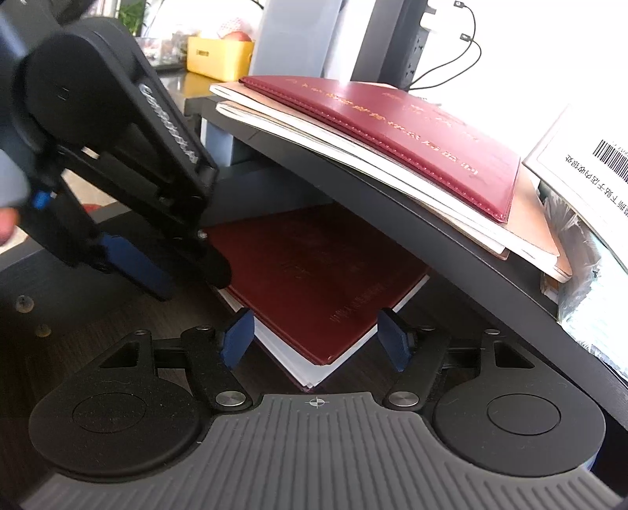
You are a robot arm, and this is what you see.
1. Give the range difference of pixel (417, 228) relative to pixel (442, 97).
roughly -316 millimetres
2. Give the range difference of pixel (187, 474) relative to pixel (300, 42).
roughly -397 millimetres
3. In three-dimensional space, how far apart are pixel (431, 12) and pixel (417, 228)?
roughly 470 millimetres
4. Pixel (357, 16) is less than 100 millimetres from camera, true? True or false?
false
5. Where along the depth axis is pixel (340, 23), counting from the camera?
roughly 378 millimetres
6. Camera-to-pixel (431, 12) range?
roughly 360 millimetres
